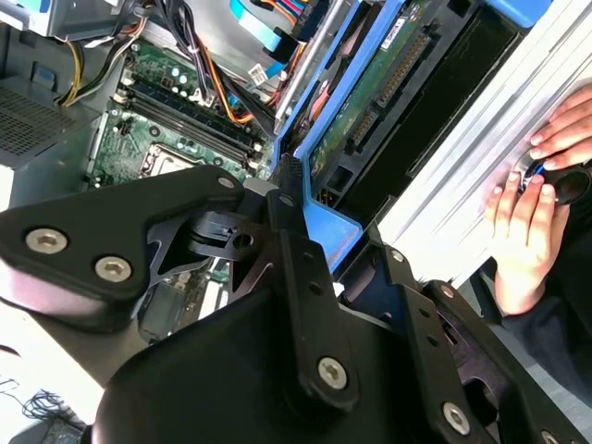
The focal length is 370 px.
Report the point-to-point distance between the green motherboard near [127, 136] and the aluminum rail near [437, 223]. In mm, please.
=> Roughly 396 mm.
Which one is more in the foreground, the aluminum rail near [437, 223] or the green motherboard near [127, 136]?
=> Pretty sure it's the green motherboard.
